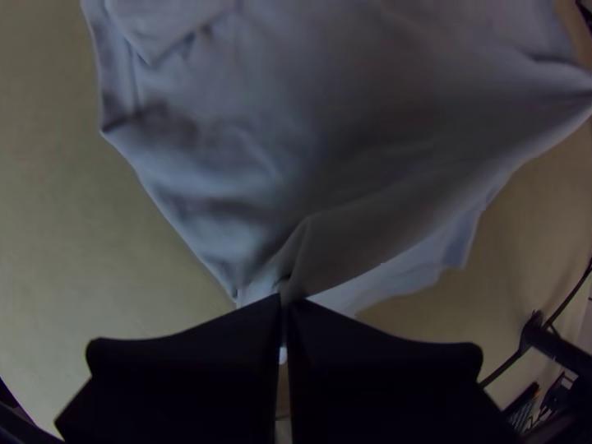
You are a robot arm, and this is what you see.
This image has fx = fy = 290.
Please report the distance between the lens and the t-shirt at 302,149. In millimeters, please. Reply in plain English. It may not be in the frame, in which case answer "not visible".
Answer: 166 millimeters, roughly.
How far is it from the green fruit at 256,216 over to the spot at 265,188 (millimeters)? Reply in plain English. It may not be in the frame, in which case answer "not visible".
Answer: not visible
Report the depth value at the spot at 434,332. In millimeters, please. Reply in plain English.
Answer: Looks like 207 millimeters.
